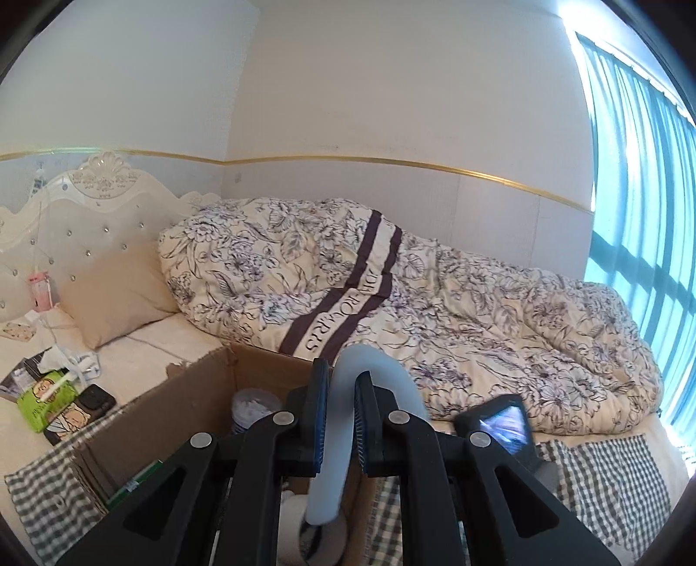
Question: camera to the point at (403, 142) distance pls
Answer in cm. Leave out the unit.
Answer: 106.5

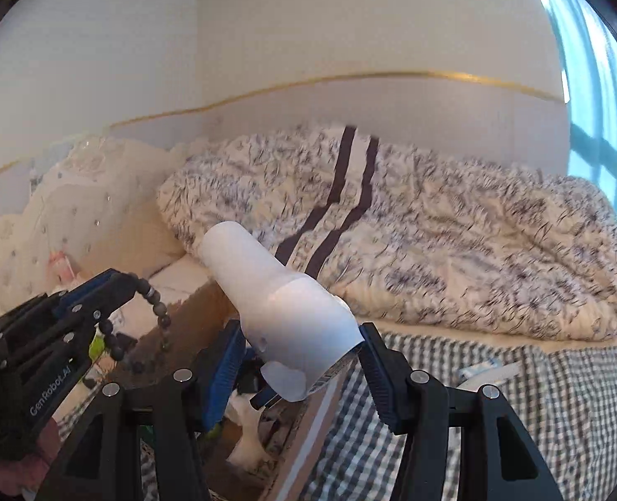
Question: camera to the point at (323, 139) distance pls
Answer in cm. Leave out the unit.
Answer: 77.7

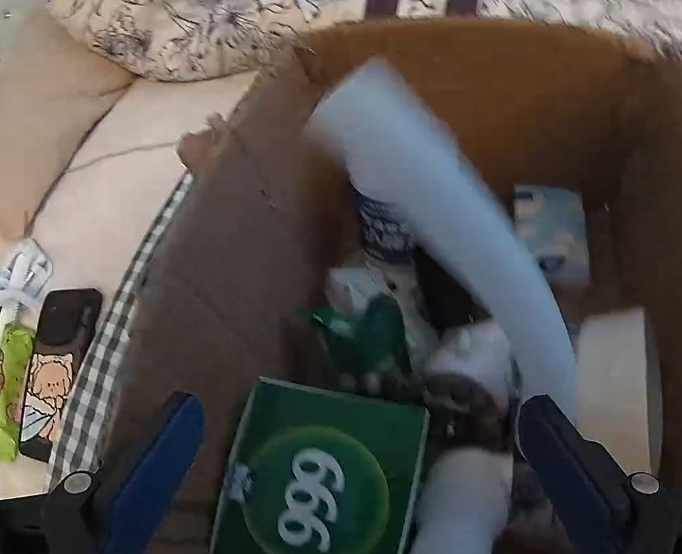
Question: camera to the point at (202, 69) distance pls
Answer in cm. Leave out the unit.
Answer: 46.8

